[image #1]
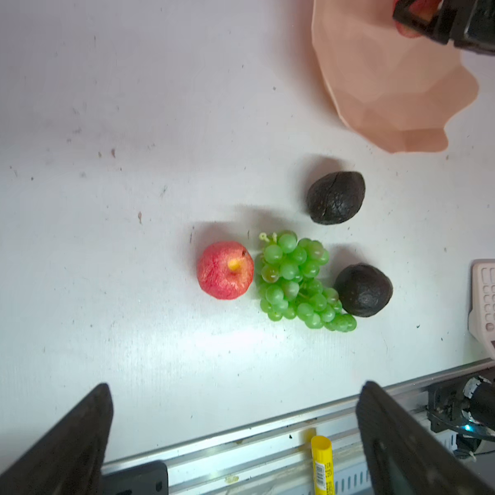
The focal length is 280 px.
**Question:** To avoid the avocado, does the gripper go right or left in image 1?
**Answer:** left

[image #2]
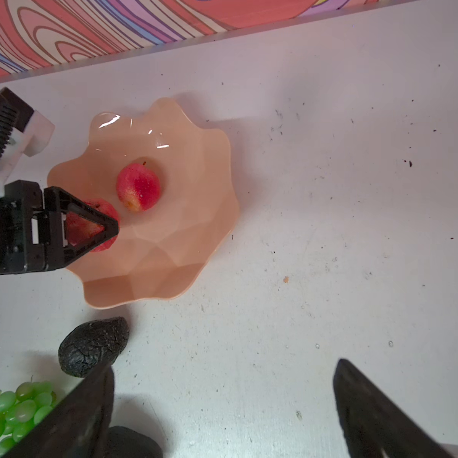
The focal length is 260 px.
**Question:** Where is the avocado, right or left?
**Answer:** left

